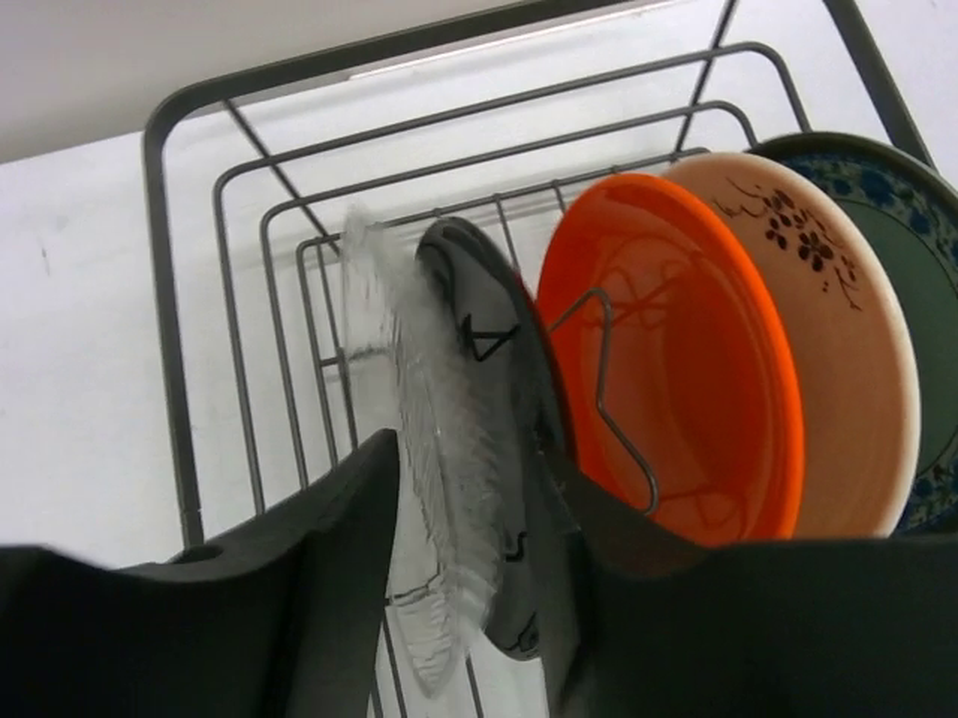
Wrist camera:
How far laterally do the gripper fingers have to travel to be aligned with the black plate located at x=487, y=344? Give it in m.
0.007 m right
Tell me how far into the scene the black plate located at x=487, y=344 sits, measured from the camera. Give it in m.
0.171 m
